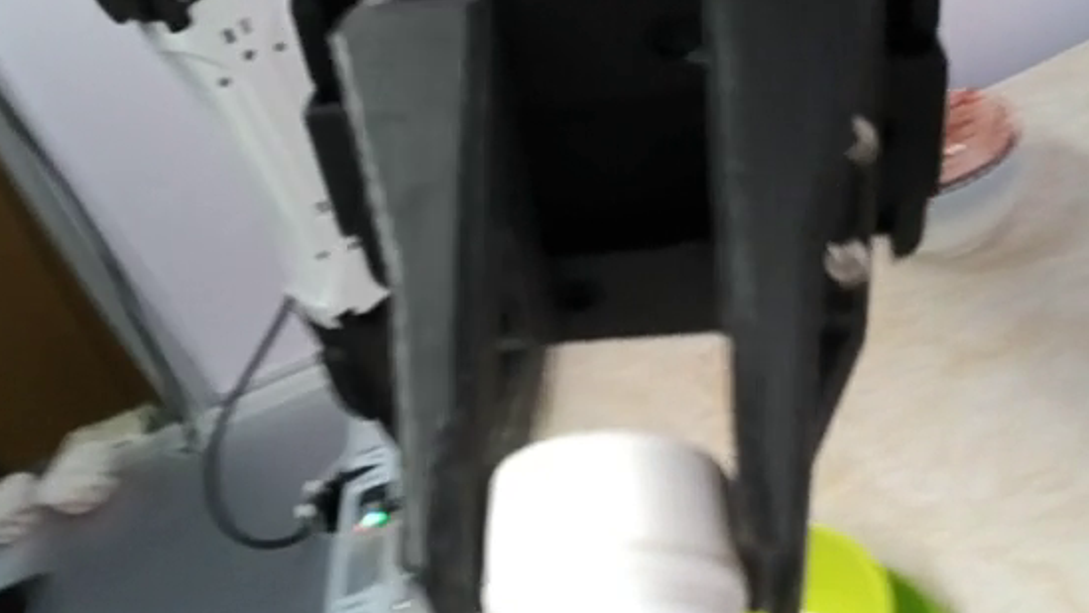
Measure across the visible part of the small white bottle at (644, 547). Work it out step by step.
Physical span: about 2.3 cm
Endpoints: (486, 547), (732, 547)
Span in pixels = 732 - 486 = 246 px
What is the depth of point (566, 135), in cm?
15.1
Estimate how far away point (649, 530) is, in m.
0.086
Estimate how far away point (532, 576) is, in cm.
8.5
